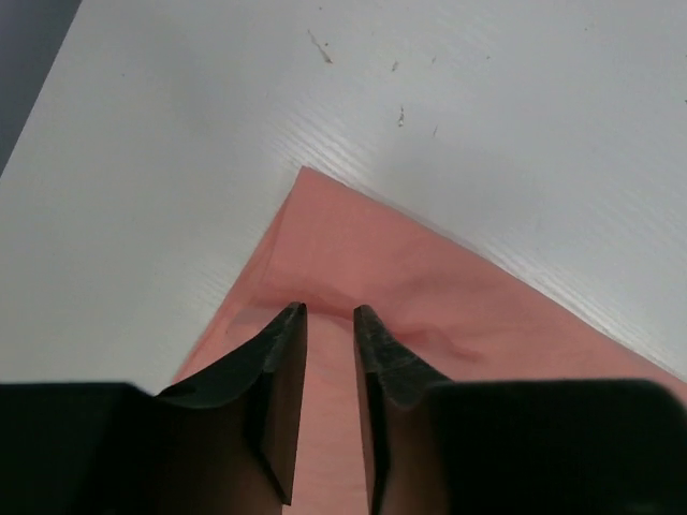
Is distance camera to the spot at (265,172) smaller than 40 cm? Yes.
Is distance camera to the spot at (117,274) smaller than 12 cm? No.
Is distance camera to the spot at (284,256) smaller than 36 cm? Yes.
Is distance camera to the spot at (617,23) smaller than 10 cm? No.
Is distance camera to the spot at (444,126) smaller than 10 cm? No.
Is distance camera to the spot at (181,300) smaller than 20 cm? No.
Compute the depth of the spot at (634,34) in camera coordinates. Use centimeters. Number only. 20.7
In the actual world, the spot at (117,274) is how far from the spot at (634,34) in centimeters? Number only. 31.2
